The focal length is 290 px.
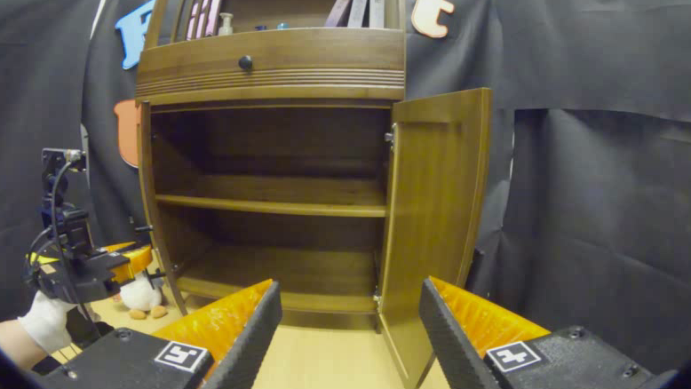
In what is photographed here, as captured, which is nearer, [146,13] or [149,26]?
[149,26]

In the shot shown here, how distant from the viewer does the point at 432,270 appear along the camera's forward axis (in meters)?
0.32

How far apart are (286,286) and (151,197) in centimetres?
41.2

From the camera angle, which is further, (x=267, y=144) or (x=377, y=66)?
(x=267, y=144)

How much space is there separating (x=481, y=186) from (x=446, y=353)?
0.557ft

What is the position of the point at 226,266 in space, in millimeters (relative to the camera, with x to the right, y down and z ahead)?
(-342, 243, 750)

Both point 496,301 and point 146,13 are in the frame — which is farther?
point 496,301

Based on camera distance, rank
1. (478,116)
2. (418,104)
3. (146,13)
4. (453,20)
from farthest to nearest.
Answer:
(453,20), (146,13), (418,104), (478,116)

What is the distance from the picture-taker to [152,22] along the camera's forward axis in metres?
0.39

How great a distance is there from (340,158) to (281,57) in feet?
1.50

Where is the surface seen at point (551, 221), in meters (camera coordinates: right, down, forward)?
(0.689, 0.118, 0.771)

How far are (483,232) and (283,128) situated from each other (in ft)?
3.10

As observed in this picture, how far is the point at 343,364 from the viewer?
51.9cm

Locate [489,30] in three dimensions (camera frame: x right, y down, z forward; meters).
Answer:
(0.633, -0.797, 0.922)

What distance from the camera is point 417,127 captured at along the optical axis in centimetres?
37.1

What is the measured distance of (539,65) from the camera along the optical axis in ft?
2.42

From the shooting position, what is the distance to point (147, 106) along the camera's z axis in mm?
430

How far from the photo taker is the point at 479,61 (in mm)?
958

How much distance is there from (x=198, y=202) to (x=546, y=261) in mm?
1051

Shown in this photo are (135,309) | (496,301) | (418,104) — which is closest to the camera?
(418,104)

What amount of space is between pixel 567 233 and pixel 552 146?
32.6cm

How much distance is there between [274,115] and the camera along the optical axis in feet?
2.65

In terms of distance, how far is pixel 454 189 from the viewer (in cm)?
27.1
